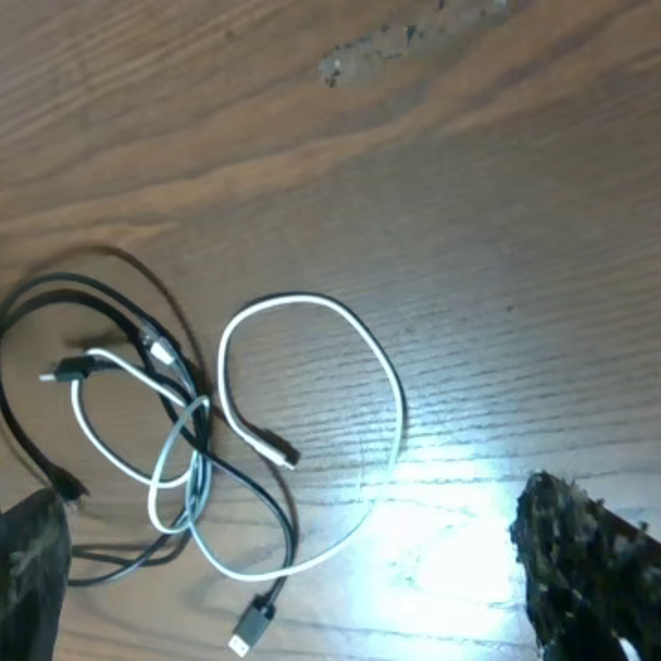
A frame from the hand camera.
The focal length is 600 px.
If we only count the gripper's forward direction, how far is the connector located at (259, 614) from the fingertips?

7.0 in

How far should the hand move laterally to line up with the connector located at (259, 614)?

left by 0.5 in

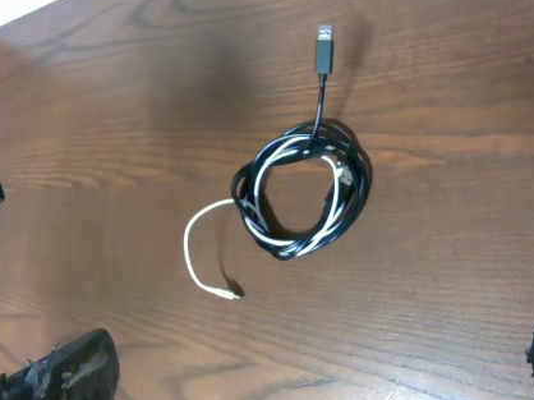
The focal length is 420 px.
If we only count the gripper's forward direction, how far is the connector located at (323, 59) from the fingertips?

11.7 in

How far should the hand move laterally to line up with the connector located at (323, 59)?

right by 0.3 in

